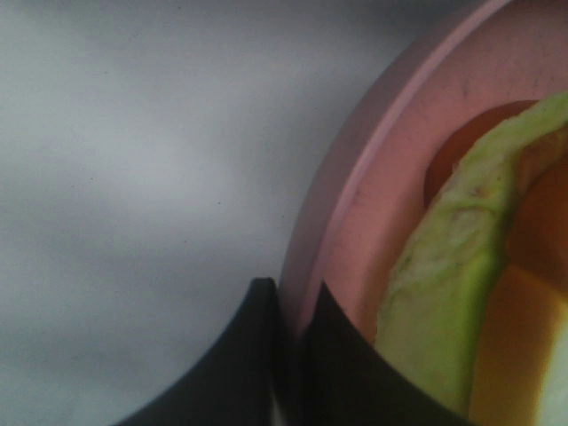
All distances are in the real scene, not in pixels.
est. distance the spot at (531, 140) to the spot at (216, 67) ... 157 mm
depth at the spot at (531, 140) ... 126 mm
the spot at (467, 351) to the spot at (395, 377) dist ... 58 mm
